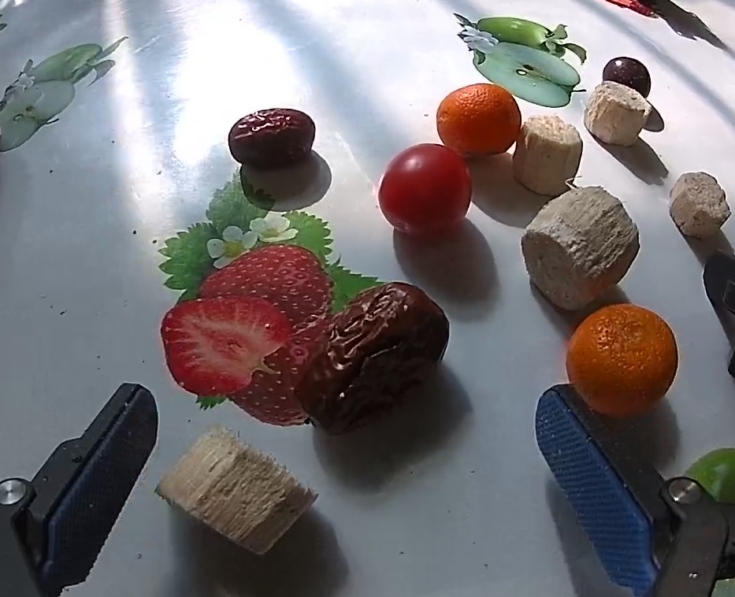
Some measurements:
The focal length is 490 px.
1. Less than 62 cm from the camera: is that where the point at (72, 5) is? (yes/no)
yes
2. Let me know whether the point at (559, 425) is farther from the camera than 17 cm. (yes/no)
no
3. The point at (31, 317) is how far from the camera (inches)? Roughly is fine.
Its depth is about 5 in.
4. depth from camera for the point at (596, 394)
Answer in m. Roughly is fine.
Around 0.12 m.
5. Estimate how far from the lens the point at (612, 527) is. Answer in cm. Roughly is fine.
Maybe 7 cm.
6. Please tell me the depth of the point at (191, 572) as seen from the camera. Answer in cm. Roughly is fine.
Somewhere near 11 cm.
